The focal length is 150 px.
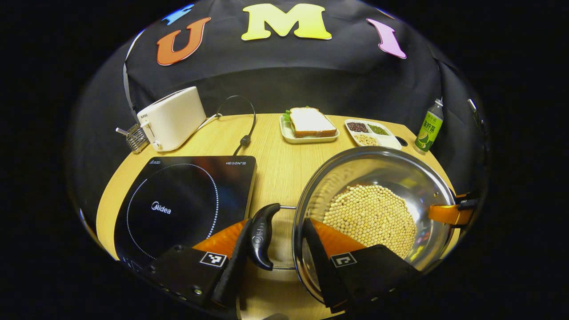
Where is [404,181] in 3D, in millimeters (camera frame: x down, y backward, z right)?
(38, -182, 212)

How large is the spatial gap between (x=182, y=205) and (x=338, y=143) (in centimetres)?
34.3

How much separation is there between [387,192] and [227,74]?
620 mm

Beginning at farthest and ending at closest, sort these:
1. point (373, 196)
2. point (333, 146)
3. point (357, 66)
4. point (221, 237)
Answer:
point (357, 66) > point (333, 146) > point (373, 196) > point (221, 237)

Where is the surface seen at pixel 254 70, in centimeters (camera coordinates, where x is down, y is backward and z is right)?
(-38.0, -40.3, -10.6)

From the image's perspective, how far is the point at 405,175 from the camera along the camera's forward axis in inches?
7.00

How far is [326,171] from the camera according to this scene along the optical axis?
0.16 meters

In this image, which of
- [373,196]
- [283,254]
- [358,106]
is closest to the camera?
[283,254]

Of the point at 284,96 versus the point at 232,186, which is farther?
the point at 284,96

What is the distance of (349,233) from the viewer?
15.1cm

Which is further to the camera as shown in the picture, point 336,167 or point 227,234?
point 336,167

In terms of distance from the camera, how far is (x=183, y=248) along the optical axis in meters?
0.06

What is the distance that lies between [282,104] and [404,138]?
1.520ft

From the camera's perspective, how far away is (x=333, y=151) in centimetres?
29.9

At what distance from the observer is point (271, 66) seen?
1.310 ft

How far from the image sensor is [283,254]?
0.15 m

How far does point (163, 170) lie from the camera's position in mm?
193

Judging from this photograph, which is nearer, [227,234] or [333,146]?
[227,234]

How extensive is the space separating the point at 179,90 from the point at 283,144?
16.63 inches

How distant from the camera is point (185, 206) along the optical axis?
14.6 centimetres

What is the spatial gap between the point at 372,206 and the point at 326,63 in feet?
1.73

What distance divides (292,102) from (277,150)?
30.6 centimetres

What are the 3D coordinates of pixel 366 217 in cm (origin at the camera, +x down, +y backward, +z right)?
(9.0, -16.5, 11.7)
